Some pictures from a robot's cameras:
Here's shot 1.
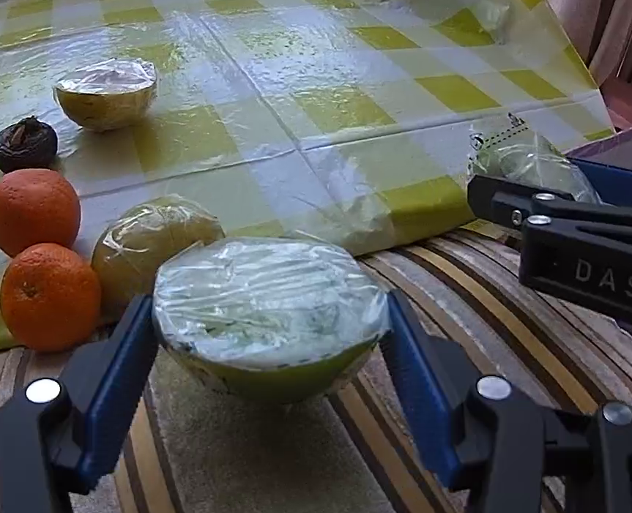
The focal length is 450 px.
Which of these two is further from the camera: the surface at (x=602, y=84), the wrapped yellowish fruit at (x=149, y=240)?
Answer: The surface at (x=602, y=84).
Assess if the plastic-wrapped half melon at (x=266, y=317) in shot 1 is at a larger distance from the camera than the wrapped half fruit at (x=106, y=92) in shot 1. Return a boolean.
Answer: False
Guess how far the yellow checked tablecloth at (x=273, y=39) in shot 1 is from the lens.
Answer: ~36.3cm.
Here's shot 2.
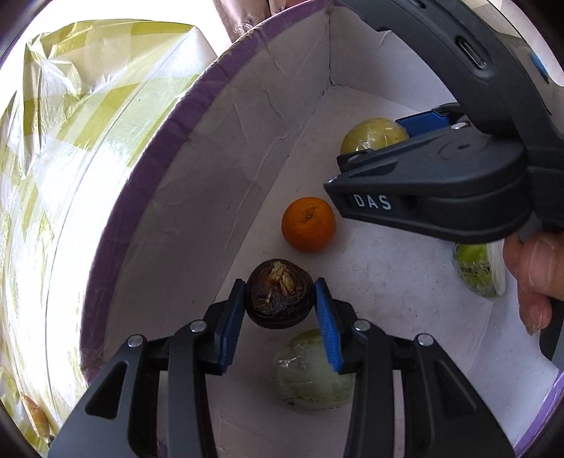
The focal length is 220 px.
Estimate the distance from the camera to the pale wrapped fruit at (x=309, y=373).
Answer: ~10.8cm.
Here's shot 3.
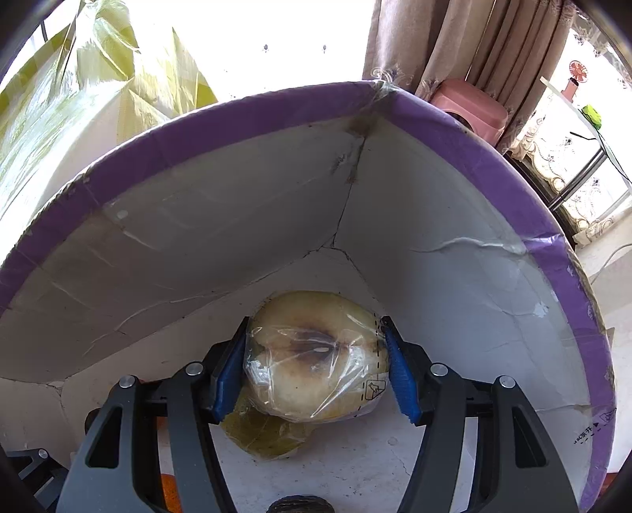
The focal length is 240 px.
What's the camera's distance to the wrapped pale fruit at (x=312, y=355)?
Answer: ~9.2cm.
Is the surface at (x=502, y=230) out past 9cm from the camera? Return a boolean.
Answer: False
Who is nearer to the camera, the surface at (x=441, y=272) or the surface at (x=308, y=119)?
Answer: The surface at (x=308, y=119).
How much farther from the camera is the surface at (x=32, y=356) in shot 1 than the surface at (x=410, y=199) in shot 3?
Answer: 5.9cm.
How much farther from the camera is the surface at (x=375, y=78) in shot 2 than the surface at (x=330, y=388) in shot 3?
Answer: 8.5cm.
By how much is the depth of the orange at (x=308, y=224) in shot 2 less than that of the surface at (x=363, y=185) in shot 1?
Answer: 11.1cm.
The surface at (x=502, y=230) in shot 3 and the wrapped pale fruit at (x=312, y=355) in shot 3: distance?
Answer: ~8.4cm.
